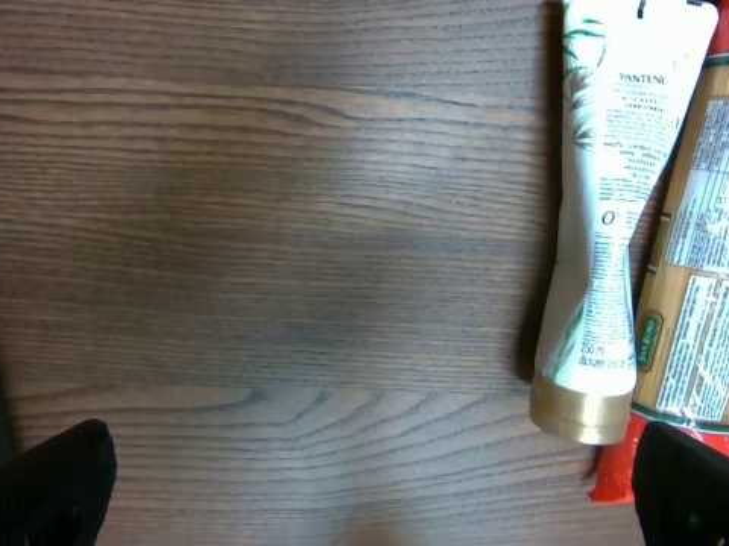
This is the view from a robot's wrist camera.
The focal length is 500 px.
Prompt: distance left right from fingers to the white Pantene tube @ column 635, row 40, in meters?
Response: The lateral offset of the white Pantene tube @ column 635, row 40 from the gripper fingertips is 0.121 m right.

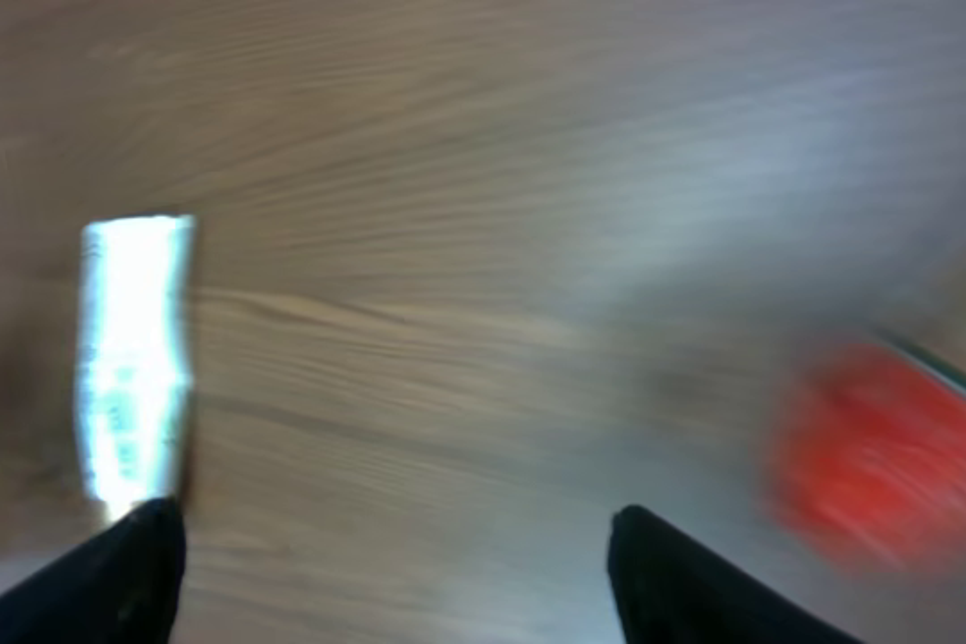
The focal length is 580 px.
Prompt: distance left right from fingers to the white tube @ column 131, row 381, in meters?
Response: The lateral offset of the white tube @ column 131, row 381 from the gripper fingertips is 0.179 m left.

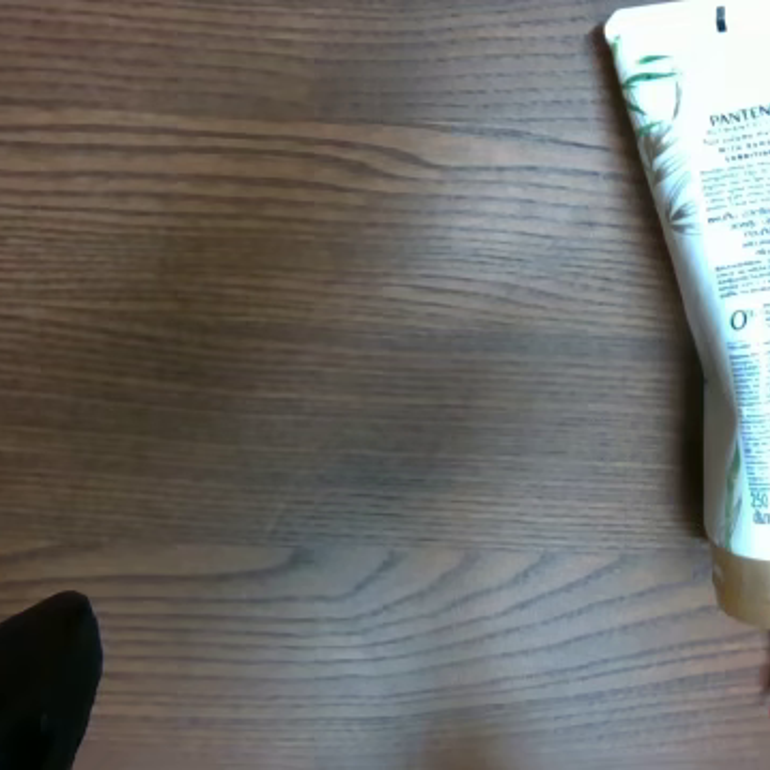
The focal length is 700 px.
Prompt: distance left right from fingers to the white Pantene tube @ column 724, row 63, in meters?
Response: The lateral offset of the white Pantene tube @ column 724, row 63 from the gripper fingertips is 0.087 m right.

